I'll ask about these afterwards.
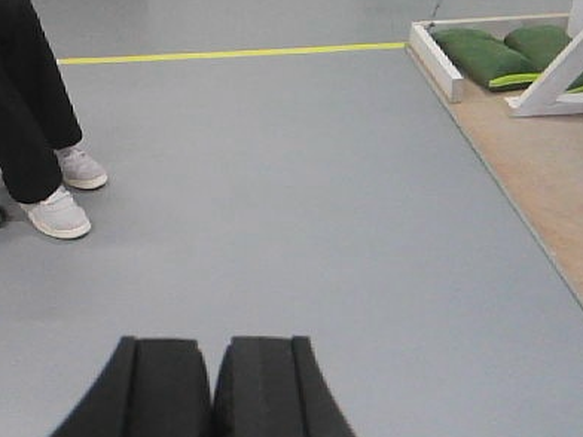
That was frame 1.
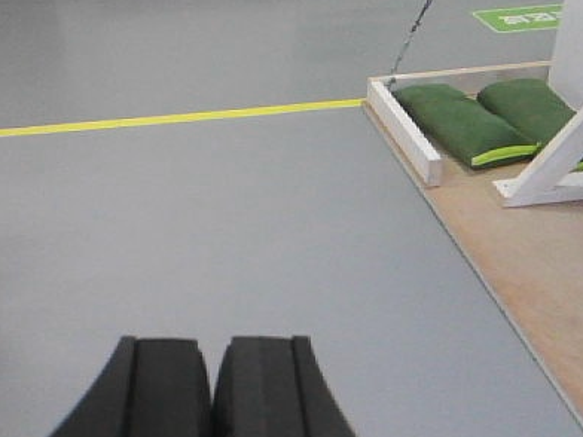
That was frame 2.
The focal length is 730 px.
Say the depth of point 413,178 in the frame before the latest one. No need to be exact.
Around 6 ft.
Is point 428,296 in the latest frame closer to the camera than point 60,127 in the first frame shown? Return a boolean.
True
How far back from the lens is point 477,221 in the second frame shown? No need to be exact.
Around 6 ft.
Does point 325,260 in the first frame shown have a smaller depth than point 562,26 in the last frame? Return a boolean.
True
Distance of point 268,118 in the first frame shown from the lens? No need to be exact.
Around 7 ft.
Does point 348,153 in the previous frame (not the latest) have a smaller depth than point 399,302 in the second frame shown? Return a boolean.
False
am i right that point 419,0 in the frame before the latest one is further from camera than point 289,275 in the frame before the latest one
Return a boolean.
True
